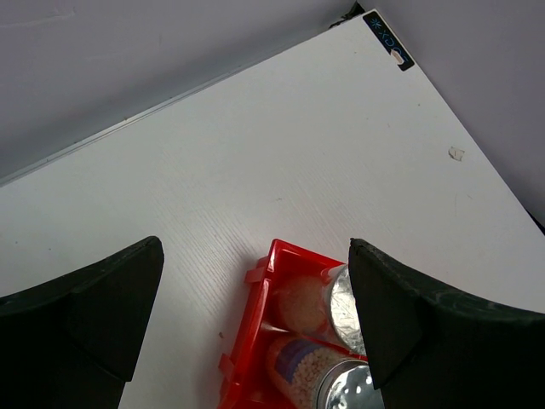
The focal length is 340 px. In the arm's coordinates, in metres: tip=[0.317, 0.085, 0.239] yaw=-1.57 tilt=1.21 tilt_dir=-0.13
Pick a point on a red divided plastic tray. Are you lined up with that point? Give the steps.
Red divided plastic tray: pixel (247, 360)
Going straight down, the gripper lands at: (190, 283)
Error right in the picture: about 0.043 m
Error up in the picture: about -0.068 m
Picture right, in the arm's axes = (cos(yaw), sin(yaw)) = (cos(-1.57), sin(-1.57)) = (0.001, -1.000)
Picture up, in the arm's axes = (-sin(yaw), cos(yaw)) = (1.000, 0.001)
Move = error right * picture right + error up * picture up = 0.043 * (0.001, -1.000) + (-0.068) * (1.000, 0.001) = (-0.068, -0.043) m
Goal = tip + move = (0.317, 0.085) + (-0.068, -0.043) = (0.249, 0.042) m
Length of the move = sqrt((-0.068)^2 + (-0.043)^2) = 0.080 m
Lined up (within 0.02 m)? 0.080 >= 0.02, so no
